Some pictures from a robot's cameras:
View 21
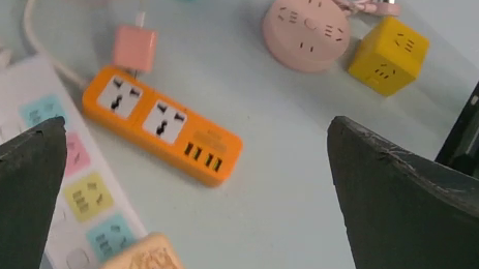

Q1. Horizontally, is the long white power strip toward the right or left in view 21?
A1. Left.

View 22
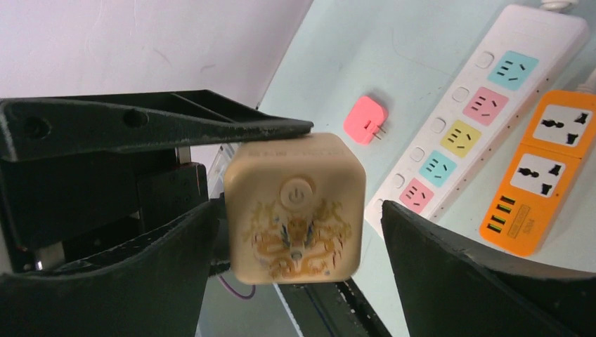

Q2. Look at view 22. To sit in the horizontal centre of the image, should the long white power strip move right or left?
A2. Left.

